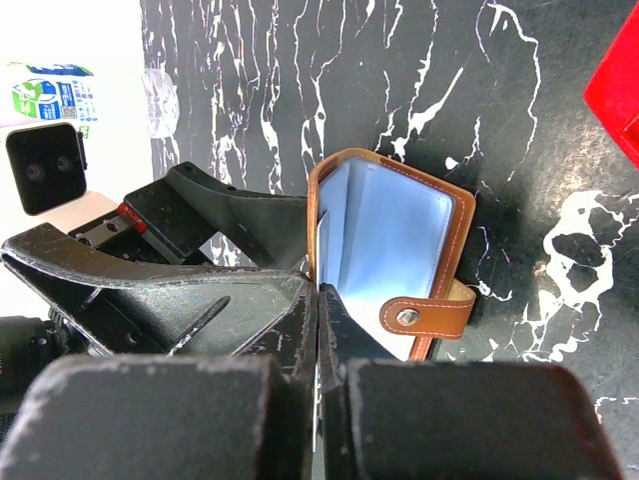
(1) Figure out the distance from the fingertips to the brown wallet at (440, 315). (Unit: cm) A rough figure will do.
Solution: 5 cm
